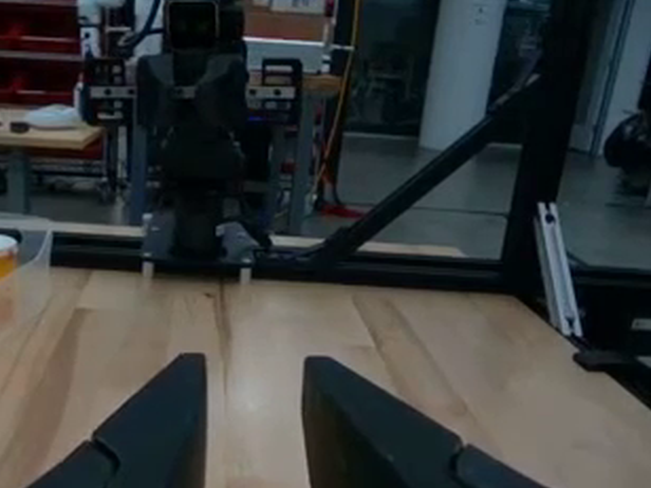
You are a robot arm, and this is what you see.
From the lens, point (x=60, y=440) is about 40.8 cm away.
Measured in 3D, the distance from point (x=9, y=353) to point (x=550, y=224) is 57.2 cm.
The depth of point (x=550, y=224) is 78.9 cm.
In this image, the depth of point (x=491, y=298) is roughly 81.3 cm.
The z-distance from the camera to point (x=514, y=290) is 82.3 cm.
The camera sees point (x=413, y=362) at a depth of 60.9 cm.
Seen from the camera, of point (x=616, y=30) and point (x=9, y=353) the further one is point (x=616, y=30).
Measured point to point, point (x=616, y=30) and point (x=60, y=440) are 610.4 cm apart.
